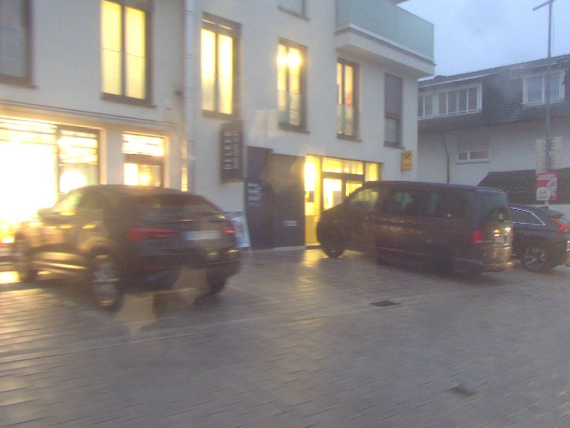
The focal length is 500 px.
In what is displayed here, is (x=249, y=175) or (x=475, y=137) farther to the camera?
(x=475, y=137)

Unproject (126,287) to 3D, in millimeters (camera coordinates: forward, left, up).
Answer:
(6039, 1899, -842)

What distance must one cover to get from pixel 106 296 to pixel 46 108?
488cm

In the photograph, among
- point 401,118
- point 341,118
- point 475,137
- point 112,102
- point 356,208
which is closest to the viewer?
point 112,102

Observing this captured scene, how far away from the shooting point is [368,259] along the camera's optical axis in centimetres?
1199

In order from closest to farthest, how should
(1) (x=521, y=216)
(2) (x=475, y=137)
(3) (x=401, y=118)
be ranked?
(1) (x=521, y=216) → (3) (x=401, y=118) → (2) (x=475, y=137)

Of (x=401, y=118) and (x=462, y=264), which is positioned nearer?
(x=462, y=264)

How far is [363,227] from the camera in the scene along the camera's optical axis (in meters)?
11.8

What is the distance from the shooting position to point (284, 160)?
14160 mm

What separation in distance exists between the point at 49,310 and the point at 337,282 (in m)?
4.72

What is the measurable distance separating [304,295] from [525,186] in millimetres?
19759

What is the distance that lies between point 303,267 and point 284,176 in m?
4.49

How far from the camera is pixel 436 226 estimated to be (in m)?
10.5

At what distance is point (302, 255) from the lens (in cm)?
1245

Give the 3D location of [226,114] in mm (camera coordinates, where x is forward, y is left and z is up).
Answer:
(13040, 1501, 2467)

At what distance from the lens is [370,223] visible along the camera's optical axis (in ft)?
38.1

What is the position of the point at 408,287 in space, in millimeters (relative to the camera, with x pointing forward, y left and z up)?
(8929, -2216, -1269)

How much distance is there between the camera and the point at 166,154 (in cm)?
1172

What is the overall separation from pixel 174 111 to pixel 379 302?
669 centimetres

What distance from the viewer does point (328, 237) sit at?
12.7 metres

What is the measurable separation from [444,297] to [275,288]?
2.79 m

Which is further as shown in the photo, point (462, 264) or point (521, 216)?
point (521, 216)

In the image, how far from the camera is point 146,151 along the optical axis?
1403cm
